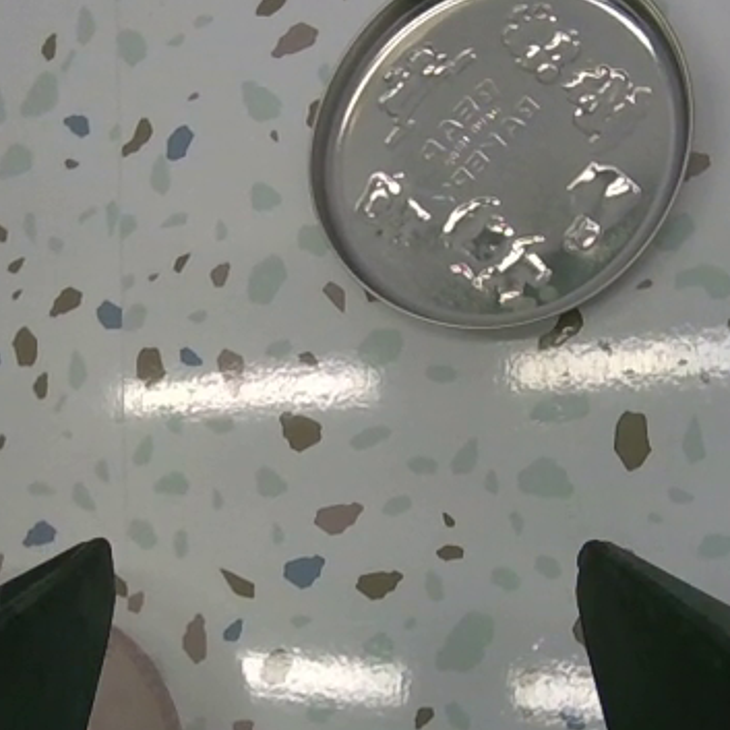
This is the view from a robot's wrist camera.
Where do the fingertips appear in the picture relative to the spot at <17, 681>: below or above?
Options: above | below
above

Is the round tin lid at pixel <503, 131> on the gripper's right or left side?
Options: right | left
right

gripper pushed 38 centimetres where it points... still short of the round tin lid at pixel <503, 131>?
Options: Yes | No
No

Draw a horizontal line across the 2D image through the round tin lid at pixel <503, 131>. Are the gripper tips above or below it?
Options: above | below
below

